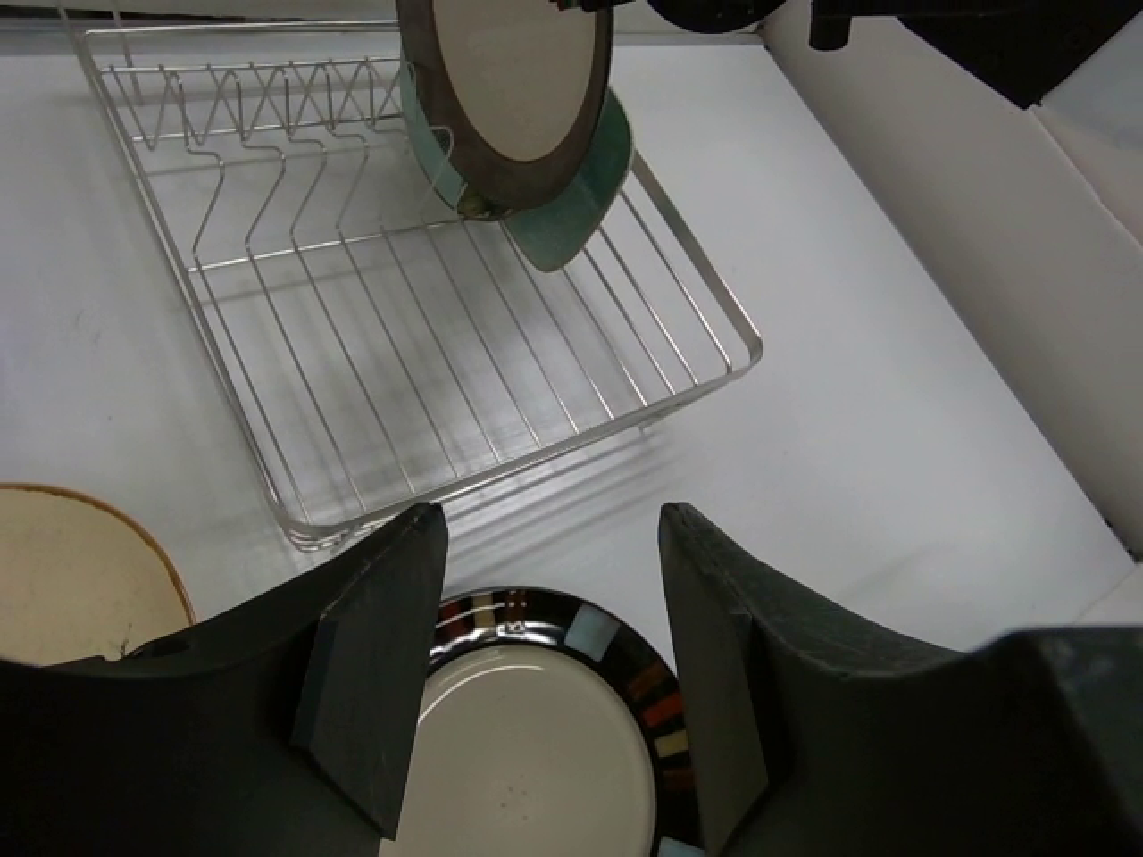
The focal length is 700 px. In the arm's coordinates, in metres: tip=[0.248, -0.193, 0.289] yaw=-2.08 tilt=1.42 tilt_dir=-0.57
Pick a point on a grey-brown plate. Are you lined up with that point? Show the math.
Grey-brown plate: pixel (509, 90)
Spot straight below the gripper: (392, 710)
Gap right in the picture ≈ 0.005 m
Gap up in the picture ≈ 0.286 m
Picture right, in the arm's axes = (cos(yaw), sin(yaw)) = (cos(-2.08), sin(-2.08)) = (-0.487, -0.873)
Picture up, in the arm's axes = (-sin(yaw), cos(yaw)) = (0.873, -0.487)
Move = gap right × picture right + gap up × picture up = 0.005 × (-0.487, -0.873) + 0.286 × (0.873, -0.487) = (0.247, -0.144) m
Goal = tip + move = (0.248, -0.193) + (0.247, -0.144) = (0.495, -0.337) m
Distance to move = √(0.247² + (-0.144)²) = 0.286 m
Lined up (within 0.02 m)? 0.286 ≥ 0.02, so no
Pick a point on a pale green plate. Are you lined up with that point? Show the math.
Pale green plate: pixel (586, 200)
Spot straight below the gripper: (392, 710)
Gap right in the picture ≈ 0.073 m
Gap up in the picture ≈ 0.293 m
Picture right, in the arm's axes = (cos(yaw), sin(yaw)) = (cos(-2.08), sin(-2.08)) = (-0.487, -0.873)
Picture up, in the arm's axes = (-sin(yaw), cos(yaw)) = (0.873, -0.487)
Move = gap right × picture right + gap up × picture up = 0.073 × (-0.487, -0.873) + 0.293 × (0.873, -0.487) = (0.220, -0.206) m
Goal = tip + move = (0.248, -0.193) + (0.220, -0.206) = (0.468, -0.399) m
Distance to move = √(0.220² + (-0.206)²) = 0.301 m
Lined up (within 0.02 m)? 0.301 ≥ 0.02, so no
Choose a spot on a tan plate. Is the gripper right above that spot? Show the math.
Tan plate: pixel (72, 572)
Spot straight below the gripper: (392, 710)
Gap right in the picture ≈ -0.166 m
Gap up in the picture ≈ 0.056 m
Picture right, in the arm's axes = (cos(yaw), sin(yaw)) = (cos(-2.08), sin(-2.08)) = (-0.487, -0.873)
Picture up, in the arm's axes = (-sin(yaw), cos(yaw)) = (0.873, -0.487)
Move = gap right × picture right + gap up × picture up = -0.166 × (-0.487, -0.873) + 0.056 × (0.873, -0.487) = (0.130, 0.118) m
Goal = tip + move = (0.248, -0.193) + (0.130, 0.118) = (0.378, -0.075) m
Distance to move = √(0.130² + 0.118²) = 0.176 m
Lined up (within 0.02 m)? 0.176 ≥ 0.02, so no
